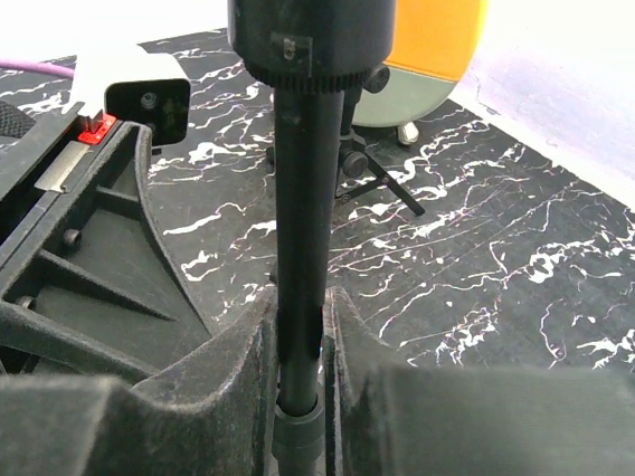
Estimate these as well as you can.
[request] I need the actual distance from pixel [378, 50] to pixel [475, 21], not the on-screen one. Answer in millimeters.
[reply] ~420 mm
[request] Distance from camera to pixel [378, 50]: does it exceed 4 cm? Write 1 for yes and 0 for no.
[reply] 1
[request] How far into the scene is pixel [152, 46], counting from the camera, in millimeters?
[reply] That's 653 mm.
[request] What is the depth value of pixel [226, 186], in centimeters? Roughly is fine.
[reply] The depth is 47 cm.
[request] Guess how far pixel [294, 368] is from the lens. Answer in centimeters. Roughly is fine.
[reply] 13 cm or so.
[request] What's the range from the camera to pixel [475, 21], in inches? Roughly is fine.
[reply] Roughly 17 in from the viewpoint.
